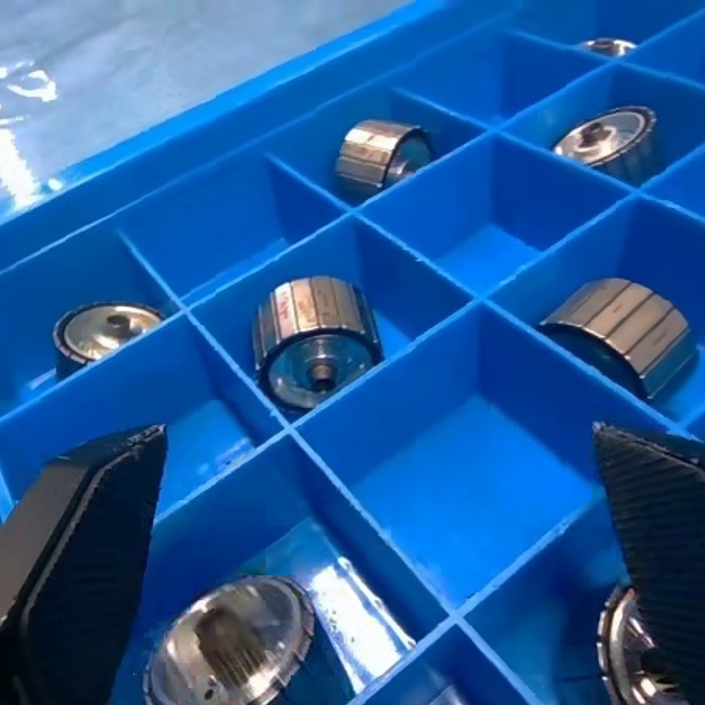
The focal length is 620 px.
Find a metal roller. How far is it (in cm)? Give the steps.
Position in the image: (616, 324)
Endpoints: (574, 296), (683, 369)
Apparent size = sqrt((683 - 574)**2 + (369 - 296)**2) = 131 px
Actual size ~ 3.0 cm
Distance = focal length * actual size / apparent size = 620 * 3.0 / 131 = 14.2 cm
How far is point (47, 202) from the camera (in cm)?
17.3
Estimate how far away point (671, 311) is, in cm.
13.9
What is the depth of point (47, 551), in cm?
6.5
